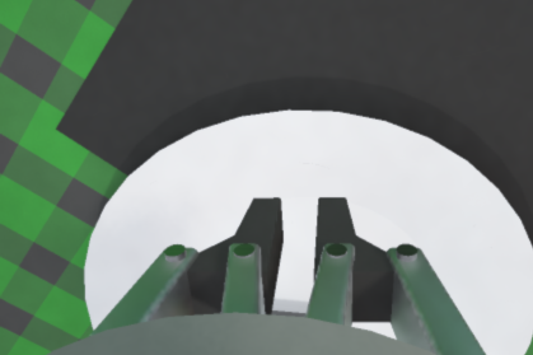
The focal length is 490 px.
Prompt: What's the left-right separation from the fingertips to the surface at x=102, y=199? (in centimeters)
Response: From here, 11.2cm to the left.

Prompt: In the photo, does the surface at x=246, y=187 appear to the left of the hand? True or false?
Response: true

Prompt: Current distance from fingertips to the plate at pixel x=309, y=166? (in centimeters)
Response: Estimated at 9.7cm.

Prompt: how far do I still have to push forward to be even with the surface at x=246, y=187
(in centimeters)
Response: About 9.5cm, forward only.

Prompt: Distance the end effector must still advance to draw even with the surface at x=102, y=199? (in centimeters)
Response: Something like 10.6cm.

